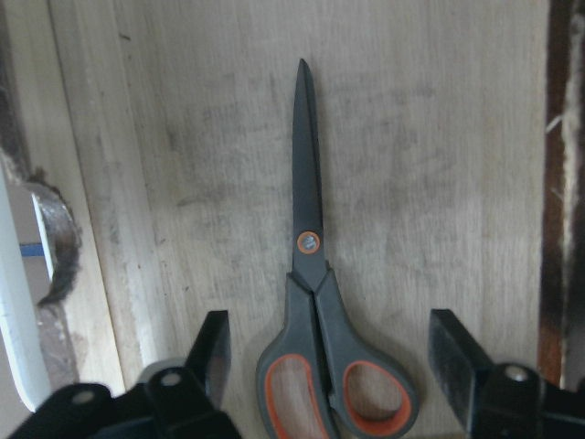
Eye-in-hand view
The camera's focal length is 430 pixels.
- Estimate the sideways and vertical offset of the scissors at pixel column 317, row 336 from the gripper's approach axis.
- left by 0.2 inches / down by 1.0 inches
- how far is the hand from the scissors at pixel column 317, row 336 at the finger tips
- 1.9 inches
